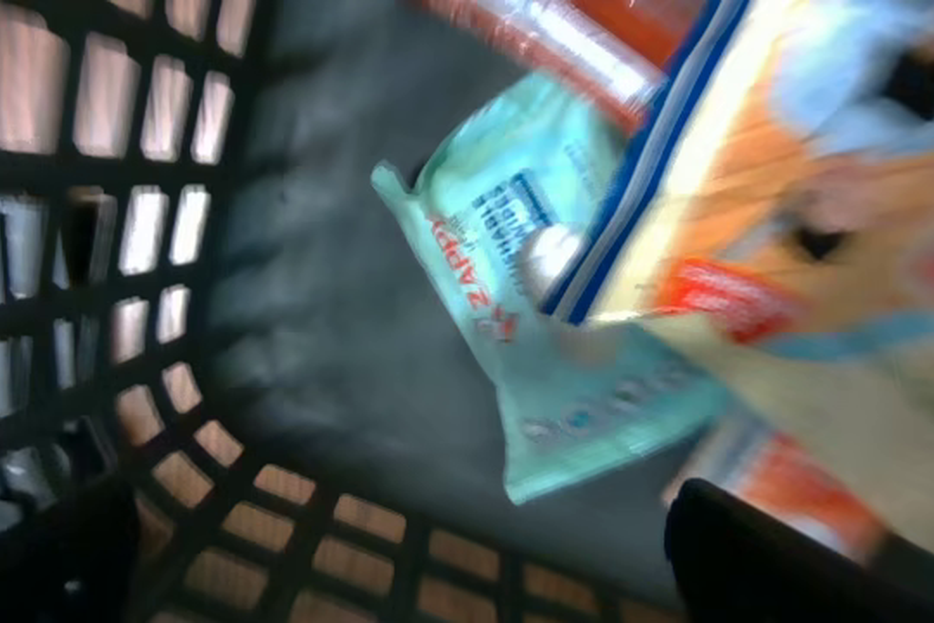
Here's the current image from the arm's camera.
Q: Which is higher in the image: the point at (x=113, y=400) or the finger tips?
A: In the image, the point at (x=113, y=400) appears higher than the finger tips.
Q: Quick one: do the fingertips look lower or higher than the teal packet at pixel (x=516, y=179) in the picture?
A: In the picture, the fingertips appear lower than the teal packet at pixel (x=516, y=179).
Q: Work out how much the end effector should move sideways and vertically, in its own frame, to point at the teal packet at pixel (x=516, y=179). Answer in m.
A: To center the teal packet at pixel (x=516, y=179) on the tool axis, the gripper moves 0.036 meters right and 0.034 meters up.
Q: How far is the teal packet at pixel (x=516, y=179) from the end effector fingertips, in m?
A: About 0.110 meters from the teal packet at pixel (x=516, y=179).
